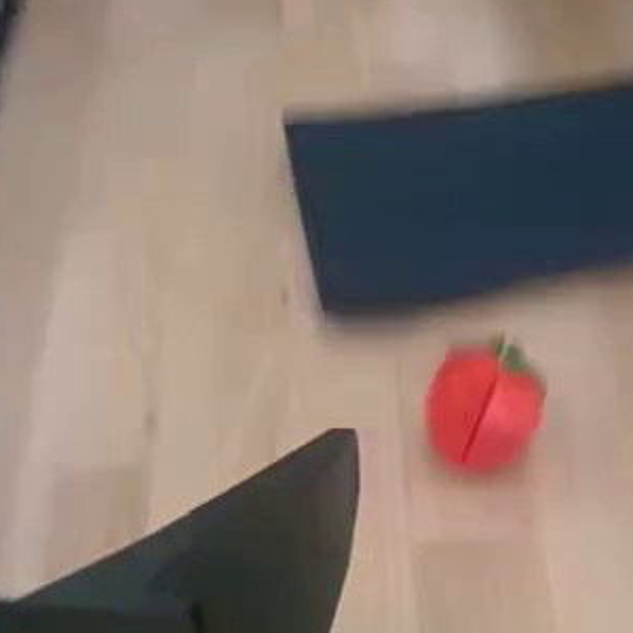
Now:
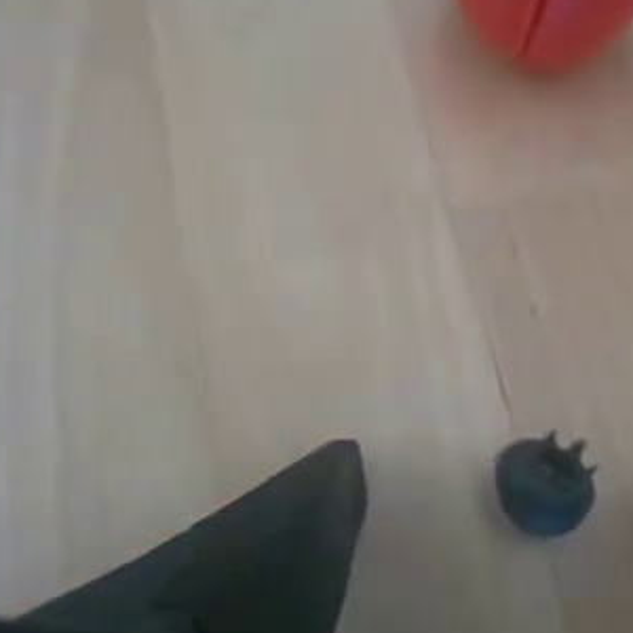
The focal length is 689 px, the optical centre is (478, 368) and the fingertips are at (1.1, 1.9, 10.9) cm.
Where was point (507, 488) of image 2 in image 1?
out of view
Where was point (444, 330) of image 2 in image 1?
[398, 615]
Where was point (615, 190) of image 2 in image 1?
[501, 546]
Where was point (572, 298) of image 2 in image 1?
[468, 602]
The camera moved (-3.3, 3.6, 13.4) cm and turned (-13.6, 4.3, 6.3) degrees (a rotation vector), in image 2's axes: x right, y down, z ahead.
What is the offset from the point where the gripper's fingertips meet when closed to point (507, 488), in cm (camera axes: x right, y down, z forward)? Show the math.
In image 1: out of view, so can't triangulate
Estimated depth ≈ 10.8 cm
Right of the camera = (x − centre x) × depth ÷ focal length = (507 − 478) × 10.8 ÷ 689 = 0.5 cm
Down from the camera = (y − centre y) × depth ÷ focal length = (488 − 368) × 10.8 ÷ 689 = 1.9 cm
Offset = (right, down, depth) − fingertips = (0.5, 1.9, 10.8) − (1.1, 1.9, 10.9) = (-0.6, 0.0, -0.1) cm
Between the fingers? yes
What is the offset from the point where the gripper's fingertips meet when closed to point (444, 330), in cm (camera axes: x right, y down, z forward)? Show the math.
In image 1: (398, 615)
Lens distortion: small
Corrected for the turn = (398, 615) rotated by (13.6, -4.3, -6.3) degrees = (369, 453)
Parallax in y = 453 − 330 = 123 px
Pixels from centre = 453 − 368 = 85 px
Depth = (focal length × move down − pixels from centre × move ahead) ÷ parallax = (689 × 3.6 − 85 × 13.4) ÷ 123 = (2480.4 − 1139) ÷ 123 = 1341.4 ÷ 123 = 10.9 cm
Right of the camera = (x − centre x) × depth ÷ focal length = (444 − 478) × 10.9 ÷ 689 = -0.5 cm
Down from the camera = (y − centre y) × depth ÷ focal length = (330 − 368) × 10.9 ÷ 689 = -0.6 cm
Offset = (right, down, depth) − fingertips = (-0.5, -0.6, 10.9) − (1.1, 1.9, 10.9) = (-1.6, -2.5, 0.0) cm
Between the fingers? no
